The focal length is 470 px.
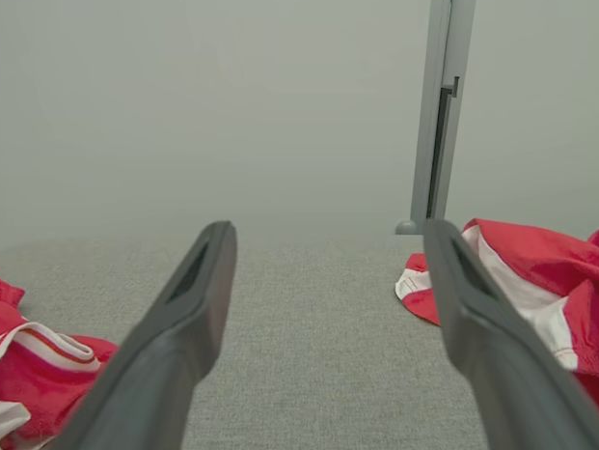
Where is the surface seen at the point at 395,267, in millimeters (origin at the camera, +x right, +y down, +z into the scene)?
(94, 40, 446)

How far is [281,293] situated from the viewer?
404mm

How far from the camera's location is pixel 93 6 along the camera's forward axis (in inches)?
28.91

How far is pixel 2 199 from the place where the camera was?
87.4 cm

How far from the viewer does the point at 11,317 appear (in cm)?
33.6

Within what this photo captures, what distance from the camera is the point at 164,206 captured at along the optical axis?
874 mm

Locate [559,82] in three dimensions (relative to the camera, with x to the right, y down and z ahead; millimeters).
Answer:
(446, -243, 753)

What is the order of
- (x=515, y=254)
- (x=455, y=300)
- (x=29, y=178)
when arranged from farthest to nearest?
1. (x=29, y=178)
2. (x=515, y=254)
3. (x=455, y=300)

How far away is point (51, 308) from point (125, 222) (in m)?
0.498

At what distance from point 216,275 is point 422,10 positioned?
75.5 cm

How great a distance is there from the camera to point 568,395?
6.1cm

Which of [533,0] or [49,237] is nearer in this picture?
[533,0]

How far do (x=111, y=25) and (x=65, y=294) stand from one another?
1.646ft

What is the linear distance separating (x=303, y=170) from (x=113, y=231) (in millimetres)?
365

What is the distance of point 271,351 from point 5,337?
0.156 m

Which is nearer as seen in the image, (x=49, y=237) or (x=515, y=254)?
(x=515, y=254)

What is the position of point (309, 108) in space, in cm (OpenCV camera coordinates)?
(2.0, -19.8, 79.3)

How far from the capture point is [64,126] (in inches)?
32.14

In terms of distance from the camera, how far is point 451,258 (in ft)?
0.295

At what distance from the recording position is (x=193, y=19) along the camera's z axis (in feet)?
2.423

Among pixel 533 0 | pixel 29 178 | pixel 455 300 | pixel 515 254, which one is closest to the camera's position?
pixel 455 300

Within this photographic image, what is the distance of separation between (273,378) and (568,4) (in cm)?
74.9

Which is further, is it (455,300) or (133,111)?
(133,111)
